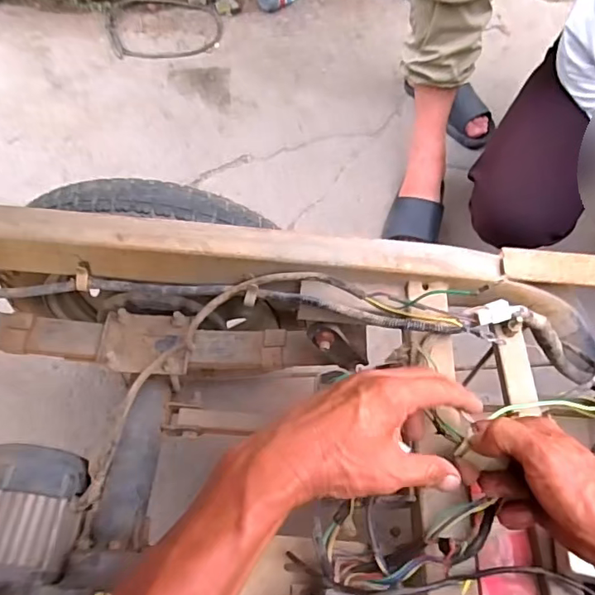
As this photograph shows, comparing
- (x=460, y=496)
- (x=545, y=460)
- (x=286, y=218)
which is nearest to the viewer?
(x=545, y=460)

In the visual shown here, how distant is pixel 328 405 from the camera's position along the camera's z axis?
0.354 metres

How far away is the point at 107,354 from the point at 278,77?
3.026ft

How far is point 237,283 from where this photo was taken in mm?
539

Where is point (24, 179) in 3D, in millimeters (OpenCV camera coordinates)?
(-592, -257, 1147)

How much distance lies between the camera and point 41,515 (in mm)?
576

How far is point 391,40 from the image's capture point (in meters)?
1.362

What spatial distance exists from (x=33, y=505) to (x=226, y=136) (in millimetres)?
883

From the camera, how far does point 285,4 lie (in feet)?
4.662

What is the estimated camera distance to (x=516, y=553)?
1.450 ft

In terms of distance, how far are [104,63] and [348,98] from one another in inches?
24.23

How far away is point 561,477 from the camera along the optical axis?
12.70 inches

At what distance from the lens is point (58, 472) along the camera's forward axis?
60.5 cm

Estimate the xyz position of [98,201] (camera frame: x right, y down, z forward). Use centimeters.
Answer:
(-21.8, -10.5, 57.7)

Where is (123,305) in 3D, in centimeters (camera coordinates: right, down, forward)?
(-22.5, 1.1, 68.1)

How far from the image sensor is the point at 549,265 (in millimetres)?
530

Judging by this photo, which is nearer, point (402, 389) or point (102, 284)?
point (402, 389)

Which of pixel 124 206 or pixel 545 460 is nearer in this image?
pixel 545 460

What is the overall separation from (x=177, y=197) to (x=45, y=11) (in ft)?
3.918

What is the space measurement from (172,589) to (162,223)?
337mm

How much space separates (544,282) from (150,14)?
1313 mm

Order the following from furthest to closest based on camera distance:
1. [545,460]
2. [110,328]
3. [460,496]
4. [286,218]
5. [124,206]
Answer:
[286,218] → [110,328] → [124,206] → [460,496] → [545,460]

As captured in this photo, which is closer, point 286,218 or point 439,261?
point 439,261
